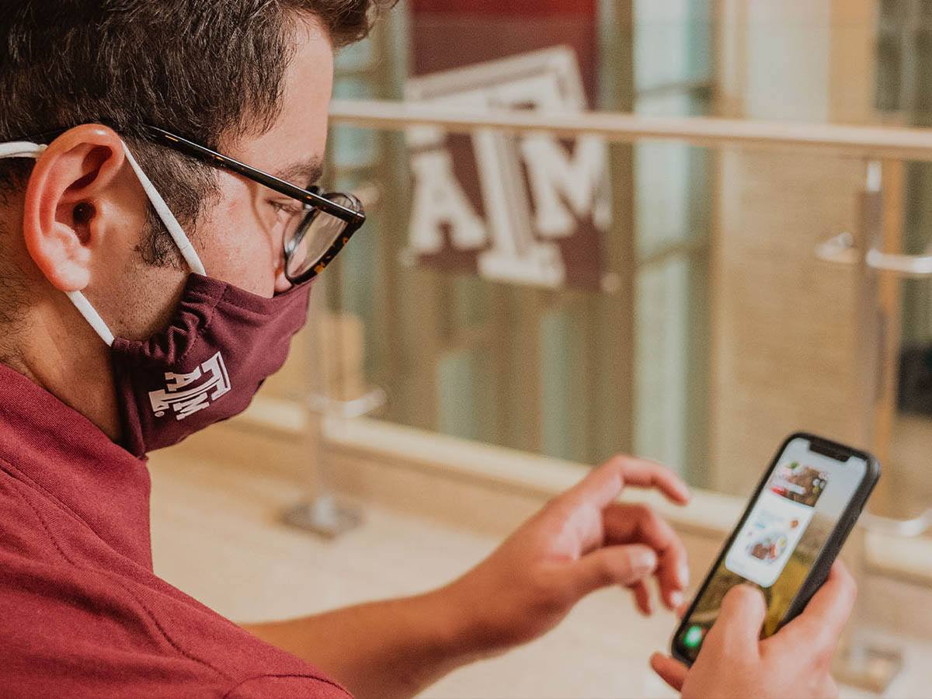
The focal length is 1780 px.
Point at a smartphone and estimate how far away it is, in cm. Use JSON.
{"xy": [784, 535], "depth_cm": 95.6}
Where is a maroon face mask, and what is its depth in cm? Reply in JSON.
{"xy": [202, 360], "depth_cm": 84.2}
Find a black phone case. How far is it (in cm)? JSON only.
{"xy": [826, 550], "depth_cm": 91.6}
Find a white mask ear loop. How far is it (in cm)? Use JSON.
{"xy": [167, 217], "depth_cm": 79.8}
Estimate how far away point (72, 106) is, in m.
0.77
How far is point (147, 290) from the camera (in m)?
0.81
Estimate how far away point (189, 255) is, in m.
0.81
